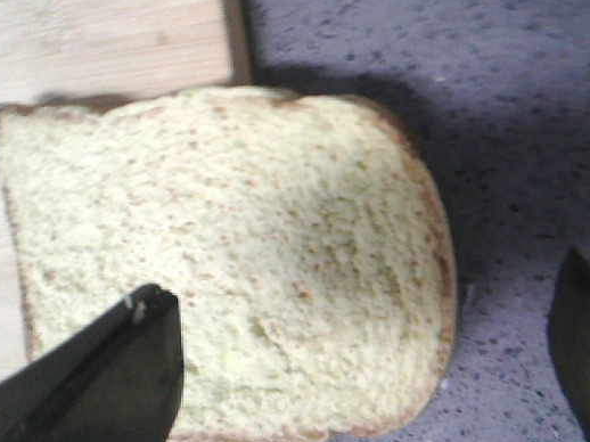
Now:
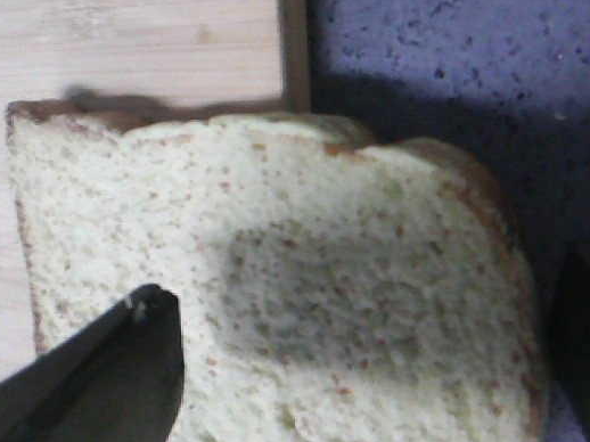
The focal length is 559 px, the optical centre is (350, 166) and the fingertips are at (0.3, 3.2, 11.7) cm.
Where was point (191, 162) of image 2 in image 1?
[163, 129]
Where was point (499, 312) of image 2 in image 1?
[411, 206]
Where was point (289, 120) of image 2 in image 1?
[241, 86]
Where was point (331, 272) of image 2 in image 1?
[284, 199]
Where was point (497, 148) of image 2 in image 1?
[399, 106]
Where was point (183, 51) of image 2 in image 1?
[144, 54]
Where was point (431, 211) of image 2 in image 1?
[354, 138]
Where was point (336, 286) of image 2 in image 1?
[290, 209]
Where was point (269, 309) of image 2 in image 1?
[237, 238]
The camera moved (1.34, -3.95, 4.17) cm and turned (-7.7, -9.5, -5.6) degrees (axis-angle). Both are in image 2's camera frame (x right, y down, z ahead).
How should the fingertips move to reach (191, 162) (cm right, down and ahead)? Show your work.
Same point in image 1: (163, 129)
Lens distortion: small
Without the rotation = (163, 129) rotated by (7.7, 9.5, 5.6) degrees = (267, 42)
Parallax in y = 42 − 162 = -120 px
Pixels from centre = 42 − 166 = -124 px
Depth = (focal length × move down − pixels from centre × move ahead) / parallax = (559 × (-3.95) − (-124) × 4.17) / (-120) = (-2208.05 − (-517.08)) / (-120) = -1690.97 / (-120) = 14.1 cm
Right of the camera = (x − centre x) × depth / focal length = (191 − 350) × 14.1 / 559 = -4.0 cm
Down from the camera = (y − centre y) × depth / focal length = (162 − 166) × 14.1 / 559 = -0.1 cm
Offset = (right, down, depth) − fingertips = (-4.0, -0.1, 14.1) − (0.3, 3.2, 11.7) = (-4.3, -3.3, 2.4) cm
Between the fingers? no
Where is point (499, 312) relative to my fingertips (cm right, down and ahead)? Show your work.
Same point in image 1: (411, 206)
Lens distortion: small
Without the rotation = (411, 206) rotated by (7.7, 9.5, 5.6) degrees = (507, 141)
Parallax in y = 141 − 312 = -171 px
Pixels from centre = 141 − 166 = -25 px
Depth = (focal length × move down − pixels from centre × move ahead) / parallax = (559 × (-3.95) − (-25) × 4.17) / (-171) = (-2208.05 − (-104.25)) / (-171) = -2103.8 / (-171) = 12.3 cm
Right of the camera = (x − centre x) × depth / focal length = (499 − 350) × 12.3 / 559 = 3.3 cm
Down from the camera = (y − centre y) × depth / focal length = (312 − 166) × 12.3 / 559 = 3.2 cm
Offset = (right, down, depth) − fingertips = (3.3, 3.2, 12.3) − (0.3, 3.2, 11.7) = (3.0, 0.0, 0.6) cm
Between the fingers? maybe
